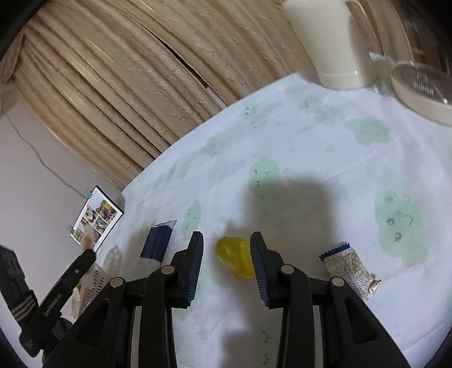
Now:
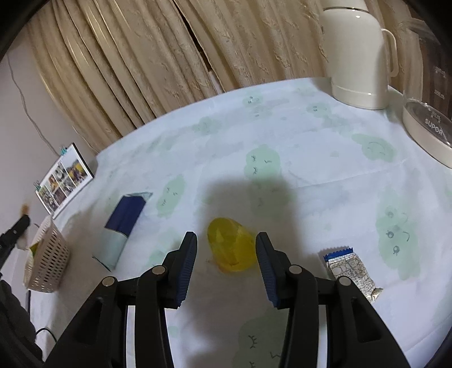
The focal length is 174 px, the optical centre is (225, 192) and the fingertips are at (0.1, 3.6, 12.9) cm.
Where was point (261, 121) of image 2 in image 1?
[259, 131]
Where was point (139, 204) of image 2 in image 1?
[166, 232]
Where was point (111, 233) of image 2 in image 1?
[146, 261]
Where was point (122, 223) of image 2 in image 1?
[155, 251]
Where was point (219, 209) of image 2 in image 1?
[231, 226]
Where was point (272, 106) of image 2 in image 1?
[267, 113]
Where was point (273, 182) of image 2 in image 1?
[274, 191]
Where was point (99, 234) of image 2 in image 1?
[136, 263]
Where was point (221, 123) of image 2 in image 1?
[225, 141]
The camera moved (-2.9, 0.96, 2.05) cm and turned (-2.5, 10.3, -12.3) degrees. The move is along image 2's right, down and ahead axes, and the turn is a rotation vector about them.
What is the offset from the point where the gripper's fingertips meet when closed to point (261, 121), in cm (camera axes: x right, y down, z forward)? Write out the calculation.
Match in image 1: (259, 131)
Lens distortion: small
Without the rotation = (259, 131) rotated by (2.5, -10.3, 12.3) degrees = (241, 129)
Disparity in x = 241 - 261 = -20 px
Pixels from centre = 241 - 225 = 16 px
Depth = (focal length × move right - pixels from centre × move ahead) / disparity = (174 × (-2.9) - 16 × 2.05) / (-20) = (-504.6 - 32.8) / (-20) = -537.4 / (-20) = 26.9 cm
Right of the camera ≈ 6.1 cm
Down from the camera ≈ -11.9 cm
Offset = (right, down, depth) - fingertips = (6.1, -11.9, 26.9) - (0.1, 3.6, 12.9) = (6.0, -15.5, 14.0) cm
Between the fingers? no
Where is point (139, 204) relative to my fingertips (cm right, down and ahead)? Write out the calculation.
Match in image 1: (166, 232)
Lens distortion: too large to triangulate
Depth by eye ≈ 21.9 cm
Right of the camera ≈ -11.9 cm
Down from the camera ≈ 1.6 cm
Offset = (right, down, depth) - fingertips = (-11.9, 1.6, 21.9) - (0.1, 3.6, 12.9) = (-12.0, -2.0, 9.0) cm
Between the fingers? no
